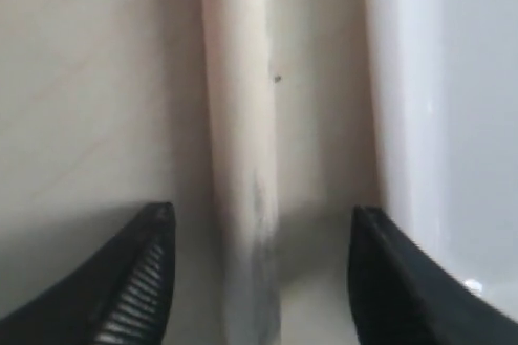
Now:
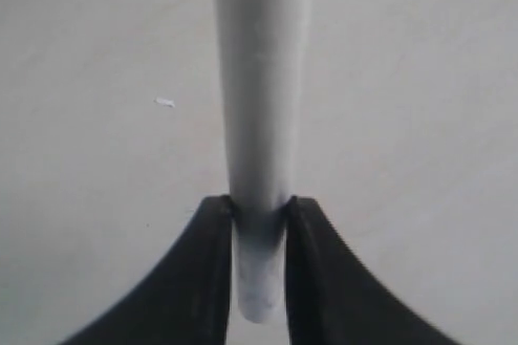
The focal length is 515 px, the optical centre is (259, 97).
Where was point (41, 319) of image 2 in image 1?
out of view
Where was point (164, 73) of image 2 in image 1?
out of view
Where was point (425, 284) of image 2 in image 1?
out of view
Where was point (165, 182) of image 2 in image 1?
out of view
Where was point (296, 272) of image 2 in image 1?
on the gripper
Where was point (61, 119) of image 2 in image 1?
out of view
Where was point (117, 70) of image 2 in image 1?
out of view
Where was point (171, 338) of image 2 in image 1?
on the gripper
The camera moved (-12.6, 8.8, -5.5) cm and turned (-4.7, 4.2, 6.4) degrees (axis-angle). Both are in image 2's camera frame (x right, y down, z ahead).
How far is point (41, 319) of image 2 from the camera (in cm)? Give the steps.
Match in image 1: out of view, so can't triangulate
Depth by eye ≈ 21.5 cm
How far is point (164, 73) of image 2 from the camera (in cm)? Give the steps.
Match in image 1: out of view, so can't triangulate
Depth by eye ≈ 17.8 cm
